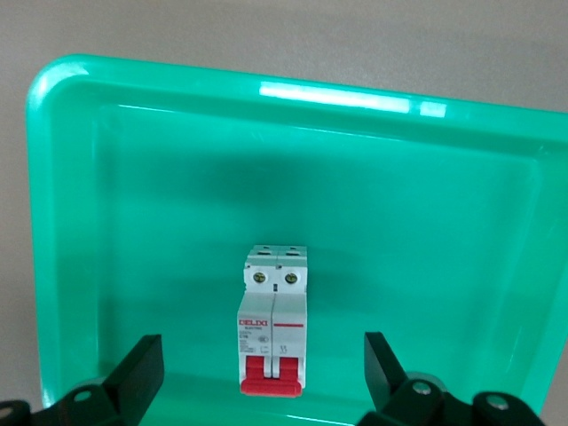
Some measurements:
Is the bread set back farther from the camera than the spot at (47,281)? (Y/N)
This photo doesn't show any bread.
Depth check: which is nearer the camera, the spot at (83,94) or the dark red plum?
This image doesn't seem to have a dark red plum in it.
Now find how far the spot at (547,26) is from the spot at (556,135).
The distance separating the spot at (556,135) and the spot at (547,26) is roughly 66 millimeters.
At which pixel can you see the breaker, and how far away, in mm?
(273,319), 172 millimeters
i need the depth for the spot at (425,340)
The spot at (425,340) sits 240 millimeters from the camera.
